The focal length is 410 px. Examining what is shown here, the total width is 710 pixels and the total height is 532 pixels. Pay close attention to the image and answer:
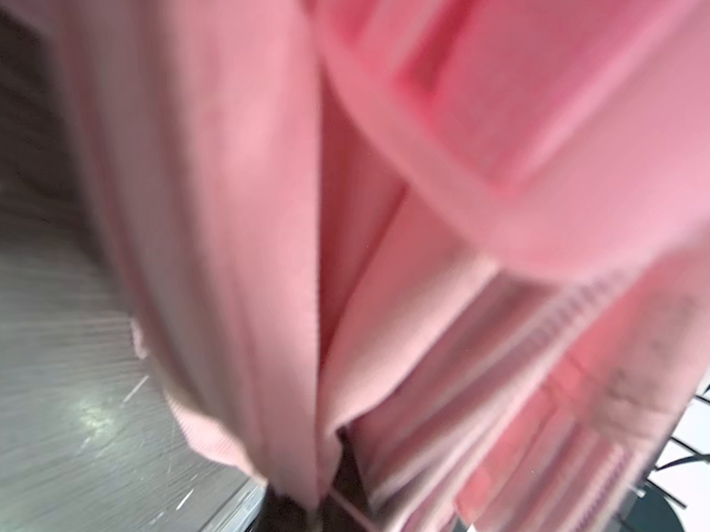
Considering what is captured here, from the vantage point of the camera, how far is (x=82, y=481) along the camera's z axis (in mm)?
116

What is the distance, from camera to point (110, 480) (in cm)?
13.2

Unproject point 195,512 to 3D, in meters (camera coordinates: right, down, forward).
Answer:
(-0.101, 0.144, 0.258)

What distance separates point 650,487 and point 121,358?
3.055 feet

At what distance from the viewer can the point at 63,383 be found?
86 mm

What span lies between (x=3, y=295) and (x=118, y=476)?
9.9cm

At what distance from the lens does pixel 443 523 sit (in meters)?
0.100

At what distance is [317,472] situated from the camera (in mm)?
79

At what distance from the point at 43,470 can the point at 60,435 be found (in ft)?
0.033

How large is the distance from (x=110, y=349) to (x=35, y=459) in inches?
1.15

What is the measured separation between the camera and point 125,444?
0.420 ft

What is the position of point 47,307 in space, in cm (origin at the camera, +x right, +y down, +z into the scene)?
(-5.8, 0.7, 7.1)

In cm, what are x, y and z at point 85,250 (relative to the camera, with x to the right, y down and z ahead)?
(-5.1, -0.3, 7.2)

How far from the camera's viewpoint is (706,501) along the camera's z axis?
77.3 centimetres

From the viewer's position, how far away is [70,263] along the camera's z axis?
0.071m

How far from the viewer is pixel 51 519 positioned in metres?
0.112
